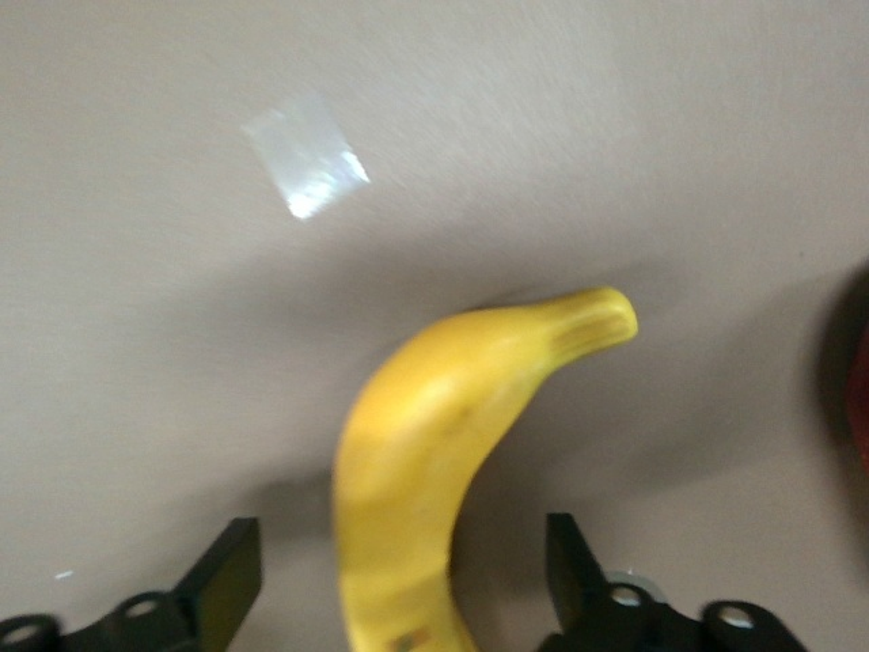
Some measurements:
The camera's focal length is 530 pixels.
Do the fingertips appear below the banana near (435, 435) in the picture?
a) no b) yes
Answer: b)
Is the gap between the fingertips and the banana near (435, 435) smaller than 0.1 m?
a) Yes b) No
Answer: a)
